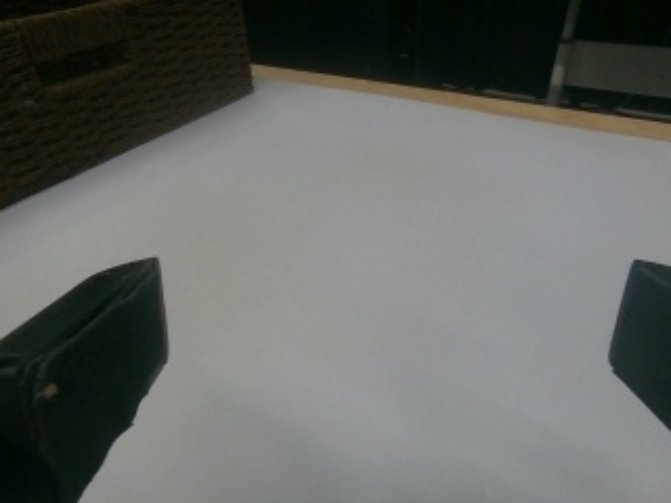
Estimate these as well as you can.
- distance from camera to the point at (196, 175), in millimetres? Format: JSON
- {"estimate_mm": 378}
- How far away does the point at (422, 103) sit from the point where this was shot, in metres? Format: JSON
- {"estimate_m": 0.477}
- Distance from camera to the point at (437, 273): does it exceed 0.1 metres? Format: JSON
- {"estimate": true}
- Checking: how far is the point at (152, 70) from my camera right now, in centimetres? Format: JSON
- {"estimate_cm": 41.6}
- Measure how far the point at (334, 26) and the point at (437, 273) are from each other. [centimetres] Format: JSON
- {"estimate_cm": 171.1}
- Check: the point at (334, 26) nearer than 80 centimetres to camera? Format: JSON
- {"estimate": false}
